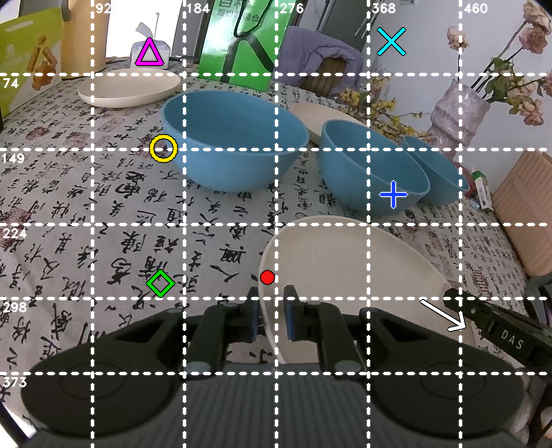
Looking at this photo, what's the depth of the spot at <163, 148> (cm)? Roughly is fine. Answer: 30 centimeters.
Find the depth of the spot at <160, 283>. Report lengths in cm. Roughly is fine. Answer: 18 centimeters.
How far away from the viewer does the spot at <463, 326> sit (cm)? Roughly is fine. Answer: 18 centimeters.
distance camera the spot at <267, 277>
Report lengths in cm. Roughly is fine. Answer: 16 centimeters.
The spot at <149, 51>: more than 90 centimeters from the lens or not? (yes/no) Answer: No.
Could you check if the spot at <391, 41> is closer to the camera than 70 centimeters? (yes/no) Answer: No.
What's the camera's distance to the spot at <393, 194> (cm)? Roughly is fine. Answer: 25 centimeters.
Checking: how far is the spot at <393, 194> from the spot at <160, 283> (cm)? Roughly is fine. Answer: 23 centimeters.
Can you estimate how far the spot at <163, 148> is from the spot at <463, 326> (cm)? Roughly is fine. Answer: 39 centimeters.
